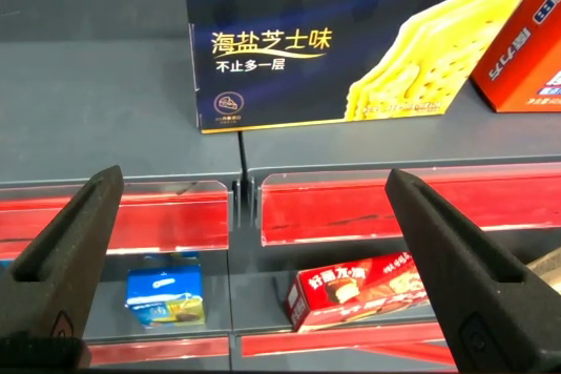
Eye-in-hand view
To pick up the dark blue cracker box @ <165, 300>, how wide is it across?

Around 9.7 centimetres

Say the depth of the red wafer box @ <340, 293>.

Around 44.0 centimetres

